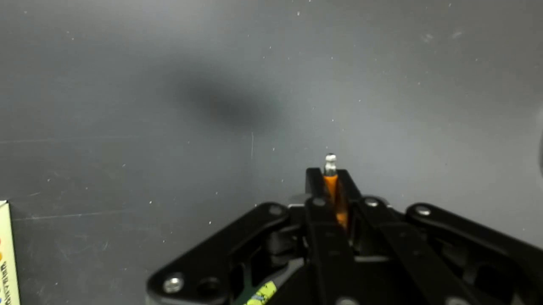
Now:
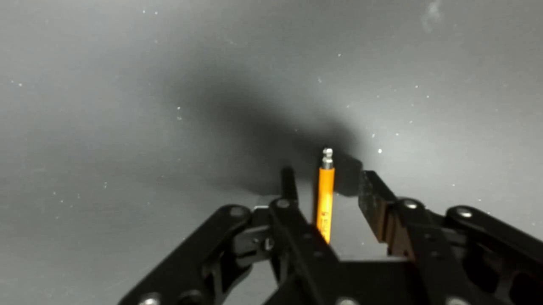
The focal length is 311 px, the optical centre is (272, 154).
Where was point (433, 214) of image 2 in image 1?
on the gripper
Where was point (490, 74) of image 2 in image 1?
out of view
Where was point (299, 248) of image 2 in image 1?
on the gripper
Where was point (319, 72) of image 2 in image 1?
out of view
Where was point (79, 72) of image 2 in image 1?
out of view
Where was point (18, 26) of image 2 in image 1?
out of view
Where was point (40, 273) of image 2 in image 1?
[55, 99]
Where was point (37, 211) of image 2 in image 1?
[54, 45]
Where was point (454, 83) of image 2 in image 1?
out of view
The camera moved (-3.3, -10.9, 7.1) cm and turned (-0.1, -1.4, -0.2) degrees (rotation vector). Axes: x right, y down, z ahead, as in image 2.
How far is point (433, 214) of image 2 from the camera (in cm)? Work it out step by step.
In image 1: it moves with the camera, so can't triangulate
Depth by eye ≈ 13.0 cm
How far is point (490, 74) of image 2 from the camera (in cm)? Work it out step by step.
In image 1: out of view, so can't triangulate
Depth by eye ≈ 16.4 cm
